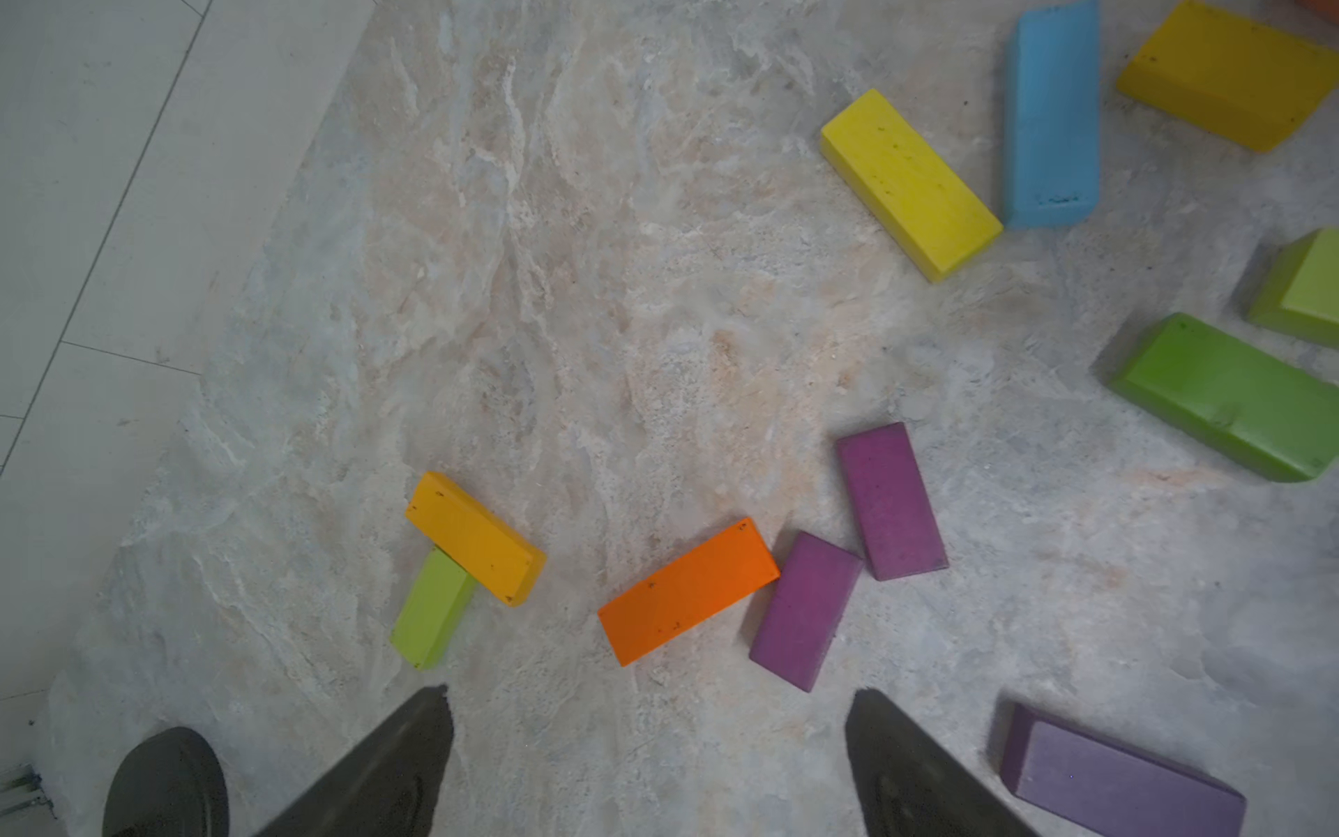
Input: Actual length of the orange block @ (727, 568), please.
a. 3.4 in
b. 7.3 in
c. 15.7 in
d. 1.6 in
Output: a
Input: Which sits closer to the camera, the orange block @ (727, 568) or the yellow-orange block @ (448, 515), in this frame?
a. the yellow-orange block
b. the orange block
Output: b
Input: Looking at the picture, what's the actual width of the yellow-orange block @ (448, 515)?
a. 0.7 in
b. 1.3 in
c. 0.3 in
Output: b
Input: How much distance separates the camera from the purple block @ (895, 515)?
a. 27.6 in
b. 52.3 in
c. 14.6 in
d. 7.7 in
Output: d
